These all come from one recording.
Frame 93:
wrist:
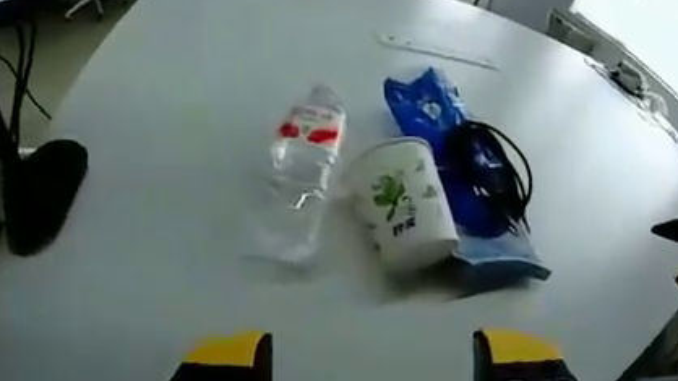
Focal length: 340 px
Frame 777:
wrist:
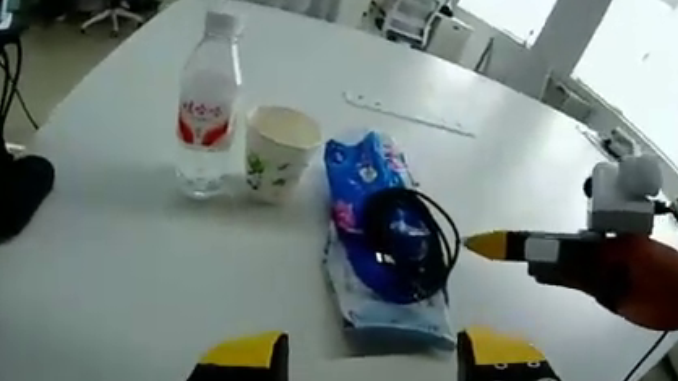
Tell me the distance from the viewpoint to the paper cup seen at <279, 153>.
28.7 cm
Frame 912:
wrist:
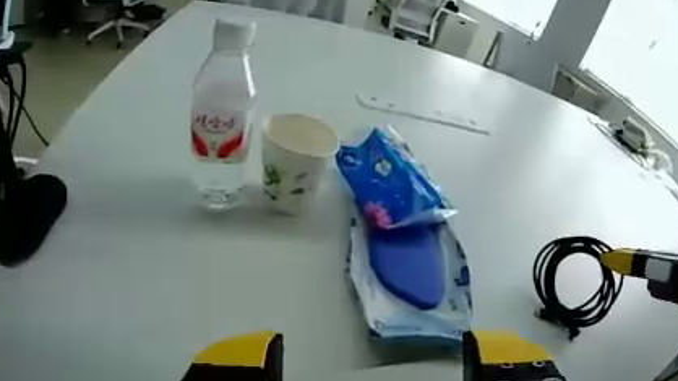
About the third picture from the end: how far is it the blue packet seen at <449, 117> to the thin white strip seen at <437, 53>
30.6 cm
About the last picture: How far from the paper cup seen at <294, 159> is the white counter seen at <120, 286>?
18.2 cm
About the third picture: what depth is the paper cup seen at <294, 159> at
28.4 cm
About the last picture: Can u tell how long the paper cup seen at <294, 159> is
9.8 cm
